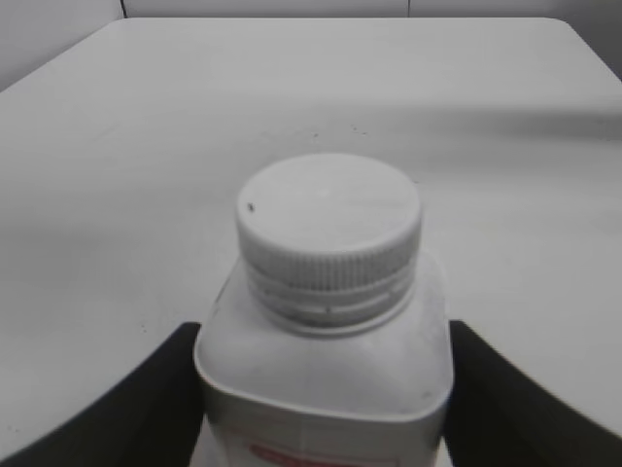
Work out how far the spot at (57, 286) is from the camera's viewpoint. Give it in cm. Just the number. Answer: 24.8
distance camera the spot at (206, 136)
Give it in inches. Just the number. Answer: 14.8
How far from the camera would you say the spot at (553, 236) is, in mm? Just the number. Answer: 285
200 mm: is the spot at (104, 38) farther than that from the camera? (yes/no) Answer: Yes
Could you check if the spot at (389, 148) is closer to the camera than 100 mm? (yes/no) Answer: No
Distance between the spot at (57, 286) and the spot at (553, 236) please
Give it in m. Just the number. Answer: 0.278
